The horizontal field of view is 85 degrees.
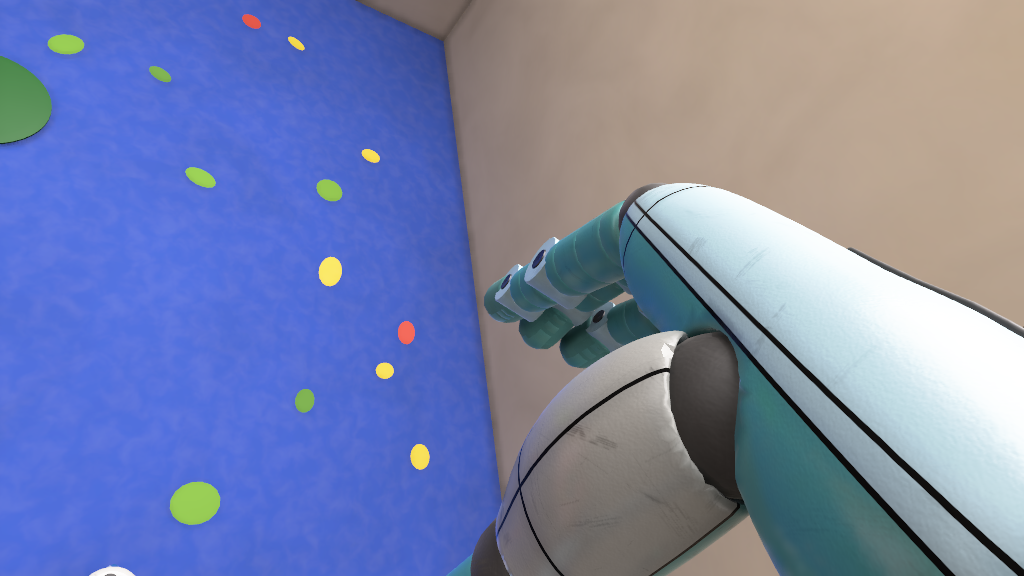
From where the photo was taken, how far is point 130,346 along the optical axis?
132.5 centimetres

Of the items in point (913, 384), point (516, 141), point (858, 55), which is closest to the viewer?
point (913, 384)

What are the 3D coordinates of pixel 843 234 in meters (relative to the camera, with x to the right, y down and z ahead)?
(0.621, -0.100, 1.050)

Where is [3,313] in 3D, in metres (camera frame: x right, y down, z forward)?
(-1.097, 0.055, 1.209)

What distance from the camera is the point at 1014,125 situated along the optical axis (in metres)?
0.870

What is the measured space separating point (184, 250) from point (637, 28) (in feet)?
4.523

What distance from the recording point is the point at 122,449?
123.3 cm

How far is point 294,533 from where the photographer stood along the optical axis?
1365 millimetres

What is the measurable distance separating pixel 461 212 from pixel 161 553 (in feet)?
4.653

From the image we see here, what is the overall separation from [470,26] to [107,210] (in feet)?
5.188

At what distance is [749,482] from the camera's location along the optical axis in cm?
7.4

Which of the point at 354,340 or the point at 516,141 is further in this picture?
the point at 516,141

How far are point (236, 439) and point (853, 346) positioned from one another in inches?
60.44

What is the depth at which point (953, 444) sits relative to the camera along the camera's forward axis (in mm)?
56

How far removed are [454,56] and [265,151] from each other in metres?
1.054

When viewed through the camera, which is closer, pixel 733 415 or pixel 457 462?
pixel 733 415

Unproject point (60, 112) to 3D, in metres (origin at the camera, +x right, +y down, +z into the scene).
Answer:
(-1.170, -0.455, 1.453)

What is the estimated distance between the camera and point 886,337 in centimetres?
6.8

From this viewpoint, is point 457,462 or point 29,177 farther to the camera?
point 457,462

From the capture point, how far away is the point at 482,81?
7.333 ft

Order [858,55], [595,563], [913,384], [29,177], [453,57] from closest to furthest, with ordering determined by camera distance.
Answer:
[913,384]
[595,563]
[858,55]
[29,177]
[453,57]

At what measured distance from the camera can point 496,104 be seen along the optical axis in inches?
83.57

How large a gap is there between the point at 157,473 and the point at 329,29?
169.0 cm
